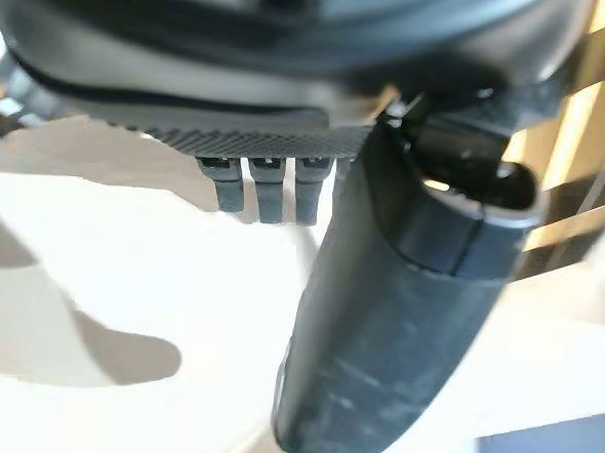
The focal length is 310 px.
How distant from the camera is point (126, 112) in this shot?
57 mm

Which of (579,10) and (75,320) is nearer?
(579,10)

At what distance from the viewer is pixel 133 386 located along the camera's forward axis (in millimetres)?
144

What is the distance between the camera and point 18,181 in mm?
155

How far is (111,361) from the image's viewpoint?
0.14m

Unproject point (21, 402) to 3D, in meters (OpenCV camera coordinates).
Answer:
(-0.116, 0.072, 0.125)

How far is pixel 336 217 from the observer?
62 mm

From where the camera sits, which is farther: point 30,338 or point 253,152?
point 30,338

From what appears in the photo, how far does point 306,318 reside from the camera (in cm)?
7.0

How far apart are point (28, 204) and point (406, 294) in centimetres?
18.1

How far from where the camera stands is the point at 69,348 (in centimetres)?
14.0

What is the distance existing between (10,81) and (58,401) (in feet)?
0.58

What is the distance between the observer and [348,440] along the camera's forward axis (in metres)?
0.07

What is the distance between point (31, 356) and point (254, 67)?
0.16 metres

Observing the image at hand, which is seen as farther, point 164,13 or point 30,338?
point 30,338

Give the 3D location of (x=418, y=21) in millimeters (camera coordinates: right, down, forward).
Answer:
(15, -26, 40)

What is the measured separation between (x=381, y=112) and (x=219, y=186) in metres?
0.10
